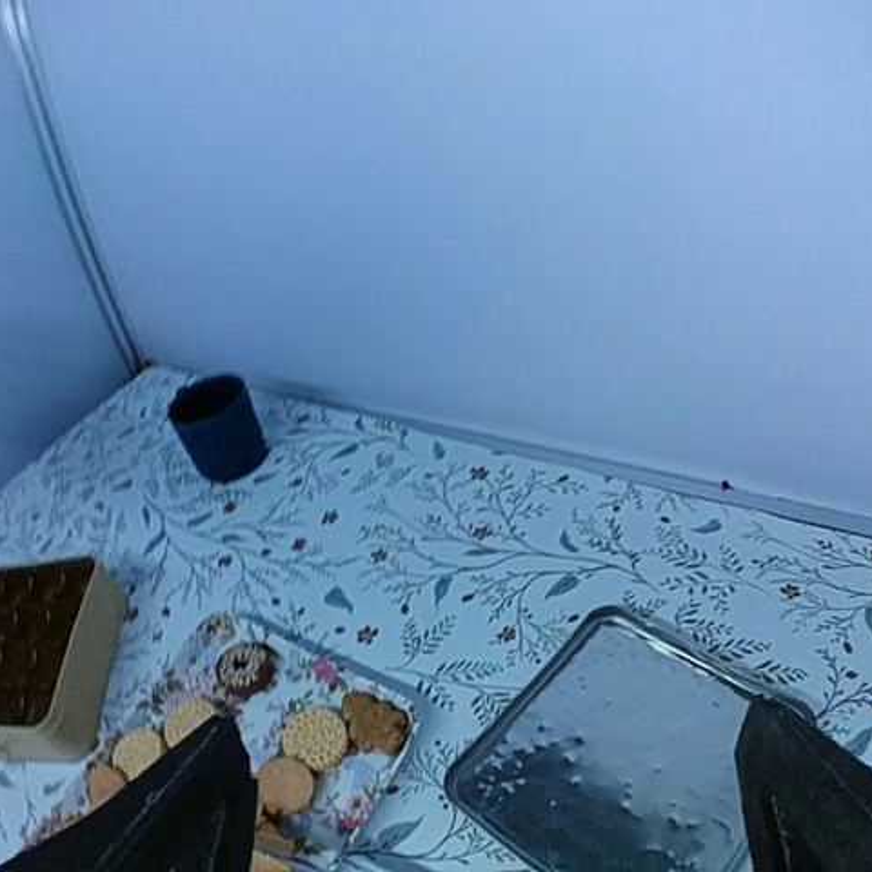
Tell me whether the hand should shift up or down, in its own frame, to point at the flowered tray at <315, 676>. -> down
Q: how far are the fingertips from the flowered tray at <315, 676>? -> around 378 mm
